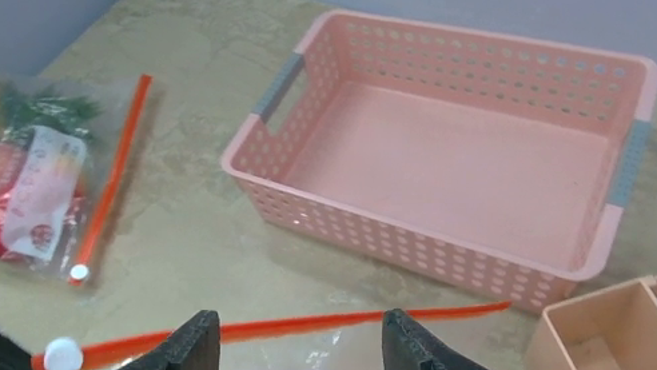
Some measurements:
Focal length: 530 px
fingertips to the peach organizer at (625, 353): 12.0 inches
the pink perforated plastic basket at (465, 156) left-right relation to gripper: Right
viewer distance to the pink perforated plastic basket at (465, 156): 19.2 inches
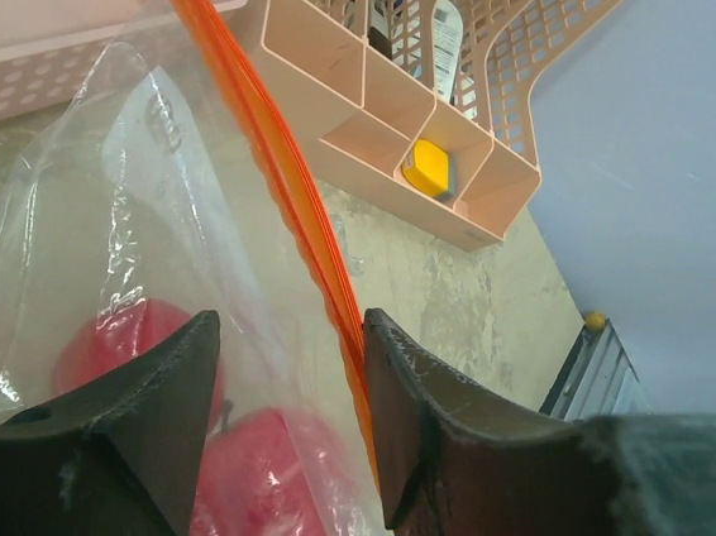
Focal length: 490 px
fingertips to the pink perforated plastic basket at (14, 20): 10.6 inches
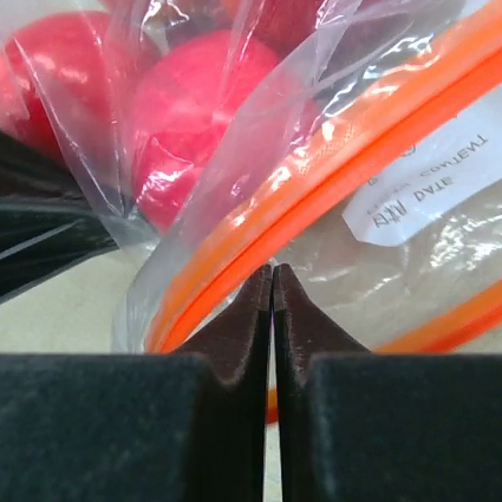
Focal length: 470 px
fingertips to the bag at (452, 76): 3.3 inches
